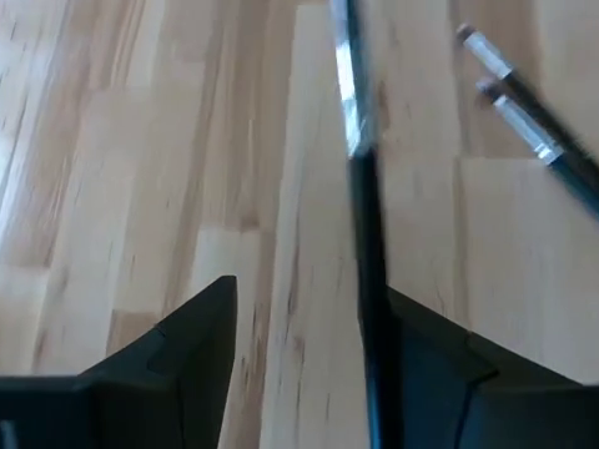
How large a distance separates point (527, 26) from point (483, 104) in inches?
2.03

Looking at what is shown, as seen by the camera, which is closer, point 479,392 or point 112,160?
point 479,392

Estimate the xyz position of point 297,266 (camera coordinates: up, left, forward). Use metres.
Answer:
(-0.021, 0.001, 0.208)

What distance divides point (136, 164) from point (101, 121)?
4.0 centimetres

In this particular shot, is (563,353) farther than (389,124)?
No

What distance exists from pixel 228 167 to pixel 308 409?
133 mm

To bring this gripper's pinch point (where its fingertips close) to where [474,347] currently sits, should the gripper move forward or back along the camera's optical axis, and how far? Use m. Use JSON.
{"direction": "back", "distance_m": 0.039}

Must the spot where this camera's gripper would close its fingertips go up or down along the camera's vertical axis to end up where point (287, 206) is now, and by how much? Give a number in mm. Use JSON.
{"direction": "up", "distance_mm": 30}

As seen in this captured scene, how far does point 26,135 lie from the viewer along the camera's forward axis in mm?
248

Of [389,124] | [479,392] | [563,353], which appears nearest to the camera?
[479,392]

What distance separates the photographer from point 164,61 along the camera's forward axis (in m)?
0.249

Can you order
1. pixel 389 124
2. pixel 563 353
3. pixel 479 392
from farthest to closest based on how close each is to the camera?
pixel 389 124 > pixel 563 353 > pixel 479 392

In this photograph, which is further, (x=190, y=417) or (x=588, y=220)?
(x=588, y=220)

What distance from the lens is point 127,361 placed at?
5.9 cm

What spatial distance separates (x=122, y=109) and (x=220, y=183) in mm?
85

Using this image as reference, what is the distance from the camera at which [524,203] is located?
0.669ft

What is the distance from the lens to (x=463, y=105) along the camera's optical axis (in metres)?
0.220

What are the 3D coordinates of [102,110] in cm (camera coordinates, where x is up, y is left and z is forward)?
(7.2, 12.4, 24.6)

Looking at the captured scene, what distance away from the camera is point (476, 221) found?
8.04 inches

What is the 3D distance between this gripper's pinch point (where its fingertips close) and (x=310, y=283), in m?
0.096

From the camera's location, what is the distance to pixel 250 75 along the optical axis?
0.240m

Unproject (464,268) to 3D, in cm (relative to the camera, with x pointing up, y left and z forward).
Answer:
(-2.1, -7.9, 19.9)

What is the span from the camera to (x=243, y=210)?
8.63 inches

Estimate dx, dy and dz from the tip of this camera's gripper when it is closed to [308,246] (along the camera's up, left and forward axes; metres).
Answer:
(0.009, -0.003, 0.101)

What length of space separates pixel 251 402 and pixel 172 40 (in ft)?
0.722

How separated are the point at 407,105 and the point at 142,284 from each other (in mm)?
174

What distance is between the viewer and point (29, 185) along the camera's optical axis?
23.9 centimetres
